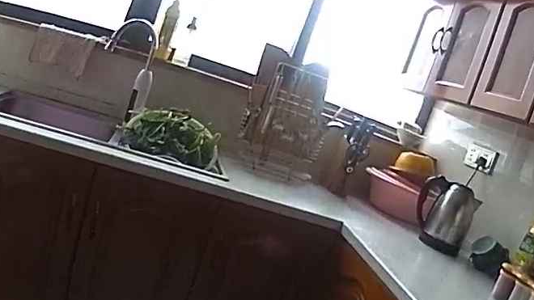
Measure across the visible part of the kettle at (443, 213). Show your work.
Physical size ≈ 19.3 cm
Endpoints: (417, 202), (470, 225)
Size in the image = √((470 − 417)² + (225 − 202)²) = 58 px
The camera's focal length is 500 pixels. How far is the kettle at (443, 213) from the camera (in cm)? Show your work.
Distance = focal length × physical size ÷ size in the image = 500 × 19.3 ÷ 58 = 166.4 cm
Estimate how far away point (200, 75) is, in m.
1.76
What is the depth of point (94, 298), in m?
1.39
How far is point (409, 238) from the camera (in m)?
1.57
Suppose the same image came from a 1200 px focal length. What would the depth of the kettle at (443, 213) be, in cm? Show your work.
Distance = focal length × physical size ÷ size in the image = 1200 × 19.3 ÷ 58 = 399.3 cm
